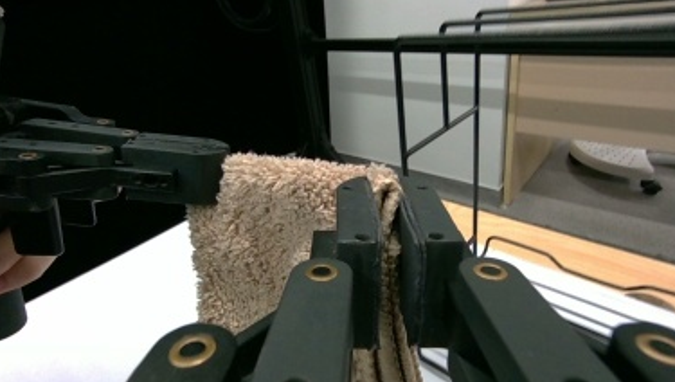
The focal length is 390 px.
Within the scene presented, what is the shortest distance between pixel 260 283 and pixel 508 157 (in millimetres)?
1480

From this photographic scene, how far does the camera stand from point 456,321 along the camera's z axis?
75 millimetres

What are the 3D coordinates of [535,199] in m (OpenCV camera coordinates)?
(0.814, 0.033, 1.583)

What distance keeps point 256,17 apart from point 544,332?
1652mm

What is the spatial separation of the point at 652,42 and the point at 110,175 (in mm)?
1030

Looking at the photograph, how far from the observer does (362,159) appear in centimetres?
194.4

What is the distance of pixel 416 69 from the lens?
1.541 m

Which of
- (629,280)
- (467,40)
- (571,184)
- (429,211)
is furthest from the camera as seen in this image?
(571,184)

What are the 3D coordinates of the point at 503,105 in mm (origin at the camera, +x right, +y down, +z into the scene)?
(597, -309, 1386)

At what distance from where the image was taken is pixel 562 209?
1.488 metres

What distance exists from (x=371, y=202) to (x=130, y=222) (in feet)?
5.414

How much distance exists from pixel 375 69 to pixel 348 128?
35.4 cm

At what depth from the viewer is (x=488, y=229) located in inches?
20.04

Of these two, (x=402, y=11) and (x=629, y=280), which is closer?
(x=629, y=280)

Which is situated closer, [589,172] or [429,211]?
[429,211]

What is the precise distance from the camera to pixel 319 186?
0.458ft

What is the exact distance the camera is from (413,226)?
8.9 centimetres

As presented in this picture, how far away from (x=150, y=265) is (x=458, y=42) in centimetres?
97.3

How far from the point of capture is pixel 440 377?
0.320m

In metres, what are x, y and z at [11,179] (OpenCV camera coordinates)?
(-0.122, -0.004, 0.148)

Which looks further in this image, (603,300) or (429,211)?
(603,300)

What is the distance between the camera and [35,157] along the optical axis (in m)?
0.145

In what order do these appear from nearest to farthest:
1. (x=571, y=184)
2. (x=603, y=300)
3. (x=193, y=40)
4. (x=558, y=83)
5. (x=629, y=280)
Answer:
(x=603, y=300), (x=629, y=280), (x=558, y=83), (x=193, y=40), (x=571, y=184)
